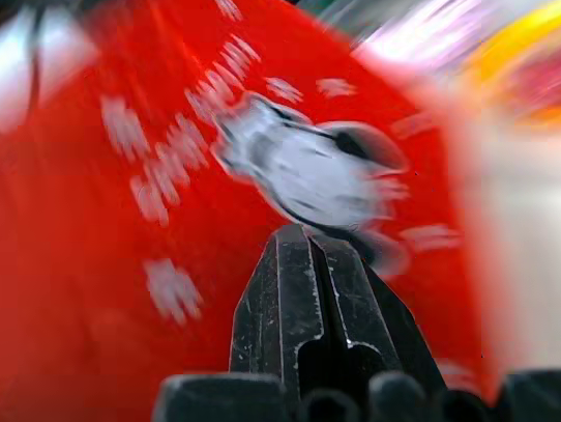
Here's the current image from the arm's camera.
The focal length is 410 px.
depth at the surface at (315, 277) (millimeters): 73
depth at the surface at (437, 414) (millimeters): 53
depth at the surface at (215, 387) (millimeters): 54
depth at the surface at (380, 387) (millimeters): 58
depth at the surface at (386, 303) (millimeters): 69
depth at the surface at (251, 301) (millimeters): 74
